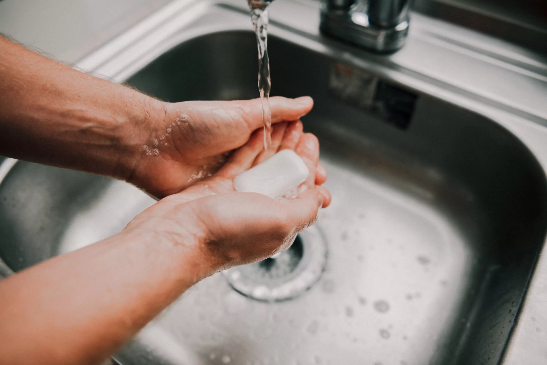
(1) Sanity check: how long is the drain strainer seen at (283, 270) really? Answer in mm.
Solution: approximately 105 mm
